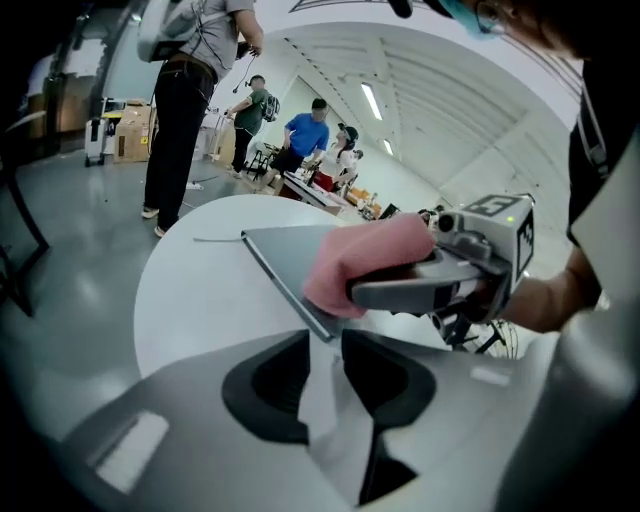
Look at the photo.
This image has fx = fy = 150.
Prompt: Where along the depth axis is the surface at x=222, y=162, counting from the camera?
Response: 7.1ft, roughly.

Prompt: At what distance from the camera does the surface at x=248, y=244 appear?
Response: It's 0.6ft away.

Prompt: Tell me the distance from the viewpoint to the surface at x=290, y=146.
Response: I'd say 5.6ft.

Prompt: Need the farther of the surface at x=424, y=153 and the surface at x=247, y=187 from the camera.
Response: The surface at x=424, y=153.

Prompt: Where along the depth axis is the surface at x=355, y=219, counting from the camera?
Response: Maybe 15.4ft.

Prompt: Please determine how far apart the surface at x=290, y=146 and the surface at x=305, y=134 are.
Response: Around 0.8ft, point to point.

